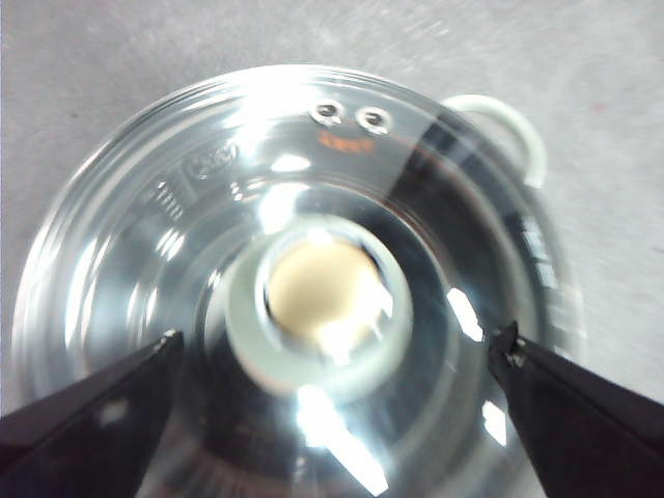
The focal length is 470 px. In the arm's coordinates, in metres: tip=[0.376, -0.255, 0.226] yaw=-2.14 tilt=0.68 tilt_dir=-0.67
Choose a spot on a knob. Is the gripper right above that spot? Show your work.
Knob: pixel (327, 297)
Where the gripper would land: (331, 357)
Error right in the image ≈ -0.003 m
Error up in the image ≈ 0.019 m
Image right, in the arm's axes = (cos(yaw), sin(yaw)) = (cos(-2.14), sin(-2.14)) = (-0.539, -0.842)
Image up, in the arm's axes = (-sin(yaw), cos(yaw)) = (0.842, -0.539)
Move = error right × image right + error up × image up = -0.003 × (-0.539, -0.842) + 0.019 × (0.842, -0.539) = (0.018, -0.008) m
Target = tip + move = (0.376, -0.255) + (0.018, -0.008) = (0.394, -0.263) m
Length of the move = √(0.018² + (-0.008)²) = 0.01970 m
Lined up (within 0.02 m)? 0.01970 < 0.02, so yes
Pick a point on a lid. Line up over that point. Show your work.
Lid: pixel (206, 187)
Where the gripper would land: (331, 357)
Error right in the image ≈ -0.065 m
Error up in the image ≈ 0.100 m
Image right, in the arm's axes = (cos(yaw), sin(yaw)) = (cos(-2.14), sin(-2.14)) = (-0.539, -0.842)
Image up, in the arm's axes = (-sin(yaw), cos(yaw)) = (0.842, -0.539)
Move = error right × image right + error up × image up = -0.065 × (-0.539, -0.842) + 0.100 × (0.842, -0.539) = (0.119, 0.001) m
Target = tip + move = (0.376, -0.255) + (0.119, 0.001) = (0.495, -0.254) m
Length of the move = √(0.119² + 0.001²) = 0.119 m
Lined up already (within 0.02 m)? 0.119 ≥ 0.02, so no
